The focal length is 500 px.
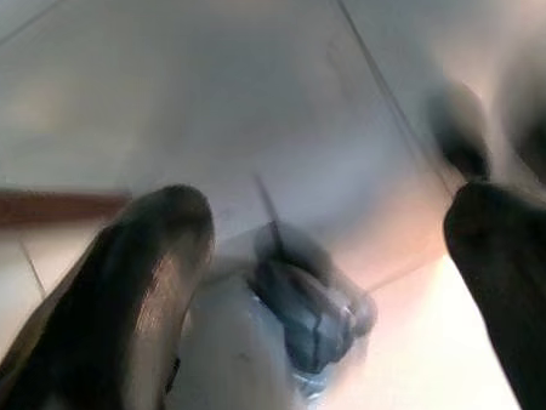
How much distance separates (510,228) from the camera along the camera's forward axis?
7.6 centimetres

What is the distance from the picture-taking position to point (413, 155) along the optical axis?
613 mm

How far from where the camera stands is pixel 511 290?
0.075 m

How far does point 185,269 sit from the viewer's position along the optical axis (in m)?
0.086

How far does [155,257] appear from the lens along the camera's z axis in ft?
0.247

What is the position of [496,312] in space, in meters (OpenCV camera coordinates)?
(0.038, 0.018, 0.082)

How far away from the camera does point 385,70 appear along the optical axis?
0.637 m

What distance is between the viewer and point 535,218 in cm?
7.3

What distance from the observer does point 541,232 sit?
7.1 cm

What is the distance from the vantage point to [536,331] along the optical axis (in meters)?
0.068

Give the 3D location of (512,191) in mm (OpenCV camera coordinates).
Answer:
(43, -2, 85)

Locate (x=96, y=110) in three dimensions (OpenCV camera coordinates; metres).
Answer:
(-0.296, -0.158, 0.839)
